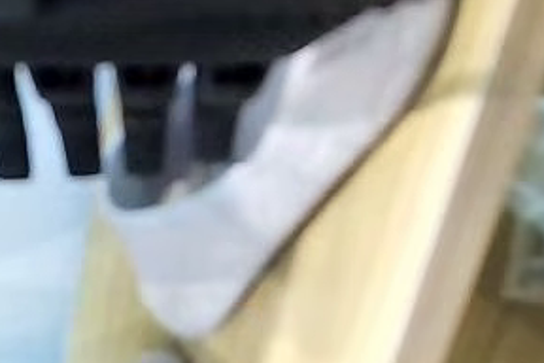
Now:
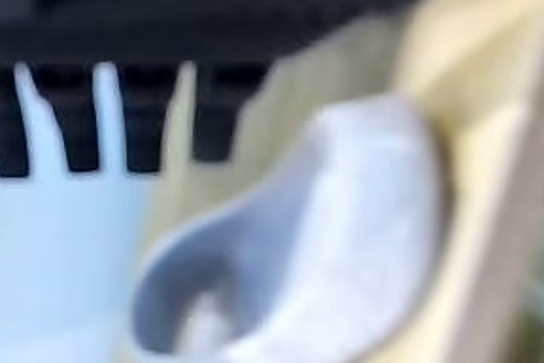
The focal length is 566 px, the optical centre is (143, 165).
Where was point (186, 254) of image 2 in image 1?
hidden
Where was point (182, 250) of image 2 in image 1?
hidden
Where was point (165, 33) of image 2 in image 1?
on the gripper
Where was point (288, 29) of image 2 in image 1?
on the gripper
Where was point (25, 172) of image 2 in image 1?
on the gripper
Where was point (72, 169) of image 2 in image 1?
on the gripper
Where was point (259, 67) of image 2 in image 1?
on the gripper
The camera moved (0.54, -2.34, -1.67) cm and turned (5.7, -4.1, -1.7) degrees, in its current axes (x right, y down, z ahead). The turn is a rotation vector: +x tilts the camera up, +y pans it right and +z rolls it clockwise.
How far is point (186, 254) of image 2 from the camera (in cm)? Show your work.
Match in image 1: hidden, so can't triangulate
Estimated depth ≈ 26.3 cm
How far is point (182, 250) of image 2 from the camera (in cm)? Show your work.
Match in image 1: hidden, so can't triangulate
Estimated depth ≈ 26.2 cm
